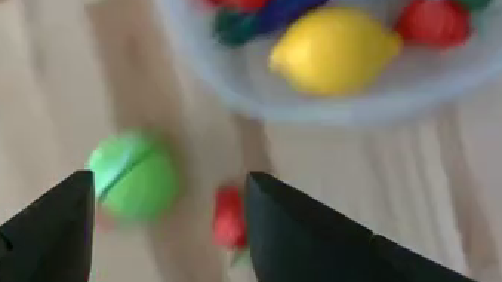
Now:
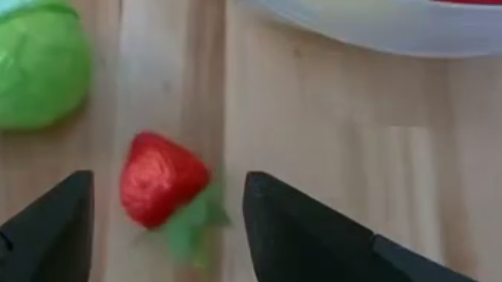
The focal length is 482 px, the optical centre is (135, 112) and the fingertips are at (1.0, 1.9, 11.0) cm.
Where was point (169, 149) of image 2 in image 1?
[237, 203]
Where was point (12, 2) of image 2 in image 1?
[121, 161]
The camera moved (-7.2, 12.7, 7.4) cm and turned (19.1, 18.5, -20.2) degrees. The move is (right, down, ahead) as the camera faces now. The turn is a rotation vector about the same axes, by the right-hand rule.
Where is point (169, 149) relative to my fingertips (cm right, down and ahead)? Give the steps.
Same point in image 1: (237, 203)
Lens distortion: small
Without the rotation = (237, 203) rotated by (-19.1, -18.5, 20.2) degrees = (10, 391)
Disparity in y = 391 - 149 = 242 px
Pixels from centre = 391 - 112 = 279 px
Depth = (focal length · move down - pixels from centre · move ahead) / disparity = (482 · 12.7 - 279 · 7.4) / 242 = (6121.4 - 2064.6) / 242 = 4056.8 / 242 = 16.8 cm
Right of the camera = (x - centre x) · depth / focal length = (169 - 135) · 16.8 / 482 = 1.2 cm
Down from the camera = (y - centre y) · depth / focal length = (149 - 112) · 16.8 / 482 = 1.3 cm
From the fingertips = (right, down, depth) - fingertips = (1.2, 1.3, 16.8) - (1.0, 1.9, 11.0) = (0.2, -0.6, 5.8) cm
Is that point where the fingertips would close? no
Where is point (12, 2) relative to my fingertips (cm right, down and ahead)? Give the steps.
Same point in image 1: (121, 161)
Lens distortion: small
Without the rotation = (121, 161) rotated by (-19.1, -18.5, 20.2) degrees = (-101, 304)
Disparity in y = 304 - 2 = 302 px
Pixels from centre = 304 - 112 = 192 px
Depth = (focal length · move down - pixels from centre · move ahead) / disparity = (482 · 12.7 - 192 · 7.4) / 302 = (6121.4 - 1420.8) / 302 = 4700.6 / 302 = 15.6 cm
Right of the camera = (x - centre x) · depth / focal length = (12 - 135) · 15.6 / 482 = -4.0 cm
Down from the camera = (y - centre y) · depth / focal length = (2 - 112) · 15.6 / 482 = -3.6 cm
From the fingertips = (right, down, depth) - fingertips = (-4.0, -3.6, 15.6) - (1.0, 1.9, 11.0) = (-5.0, -5.5, 4.6) cm
Is that point where the fingertips would close? no
